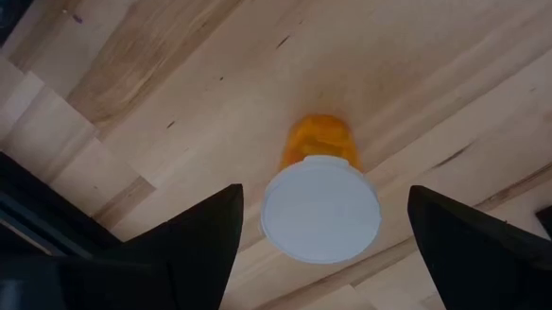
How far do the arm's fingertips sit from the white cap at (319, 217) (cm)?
0.7

